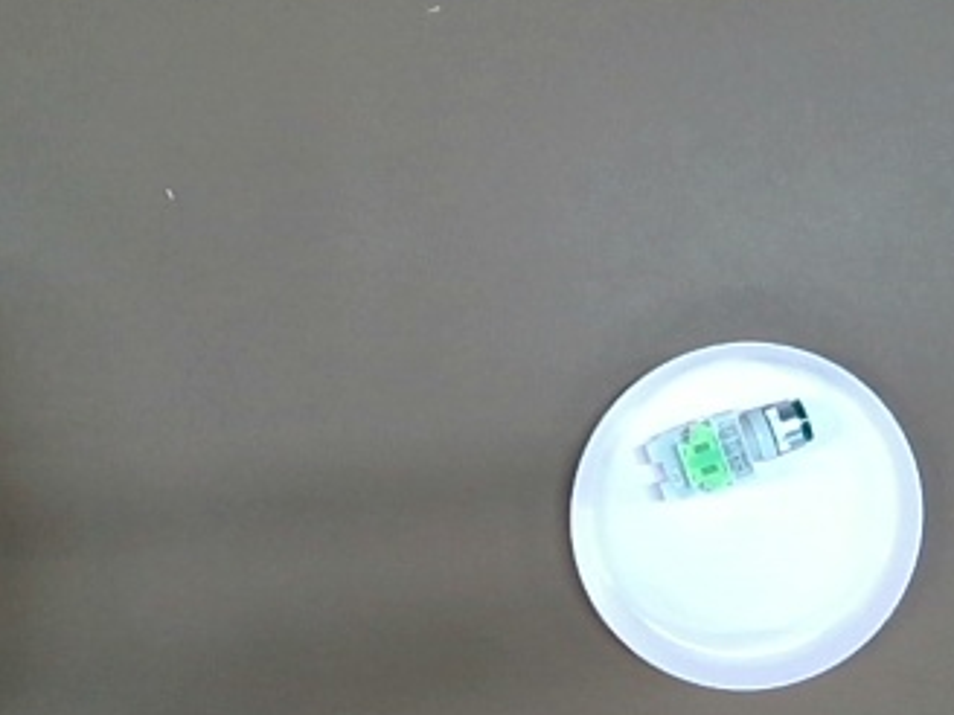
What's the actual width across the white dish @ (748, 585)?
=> roughly 18.5 cm
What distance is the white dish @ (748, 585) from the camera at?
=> roughly 60.8 cm
